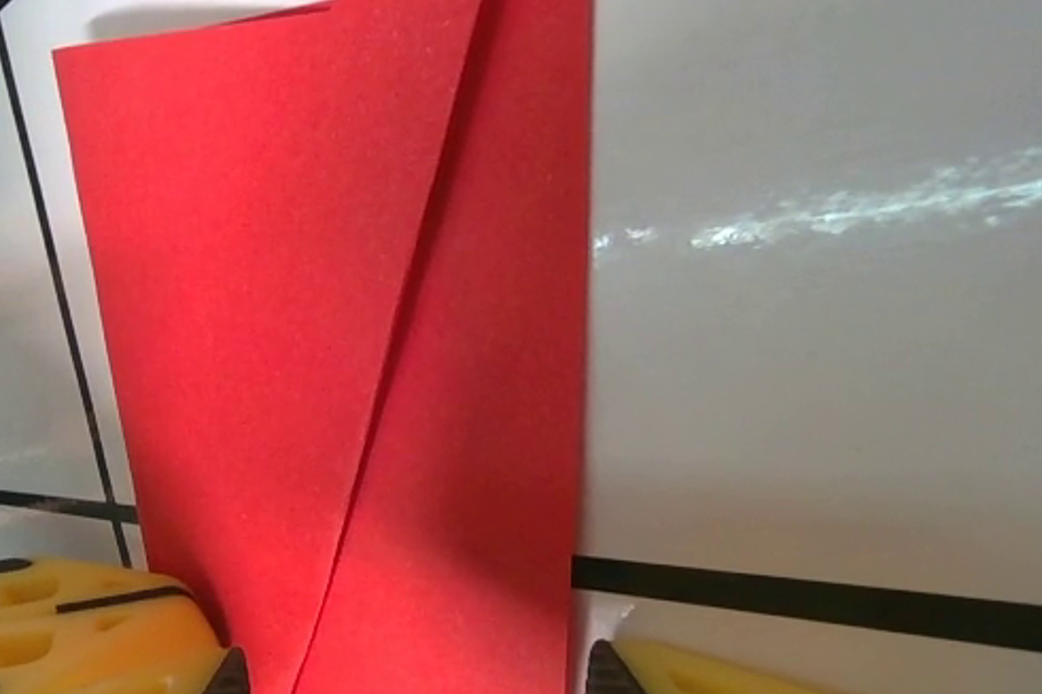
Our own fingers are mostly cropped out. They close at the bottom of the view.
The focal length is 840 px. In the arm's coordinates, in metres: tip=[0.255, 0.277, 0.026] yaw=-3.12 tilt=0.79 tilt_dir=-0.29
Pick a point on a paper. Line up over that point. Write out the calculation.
Paper: pixel (361, 391)
Spot straight below the gripper: (492, 639)
Offset right in the image ≈ -0.020 m
Offset up in the image ≈ 0.028 m
Image right, in the arm's axes = (cos(yaw), sin(yaw)) = (cos(-3.12), sin(-3.12)) = (-1.000, -0.022)
Image up, in the arm's axes = (-sin(yaw), cos(yaw)) = (0.022, -1.000)
Move = offset right × image right + offset up × image up = -0.020 × (-1.000, -0.022) + 0.028 × (0.022, -1.000) = (0.021, -0.028) m
Goal = tip + move = (0.255, 0.277) + (0.021, -0.028) = (0.276, 0.249) m
Length of the move = √(0.021² + (-0.028)²) = 0.035 m
Lined up before moving (within 0.02 m)? 0.035 ≥ 0.02, so no
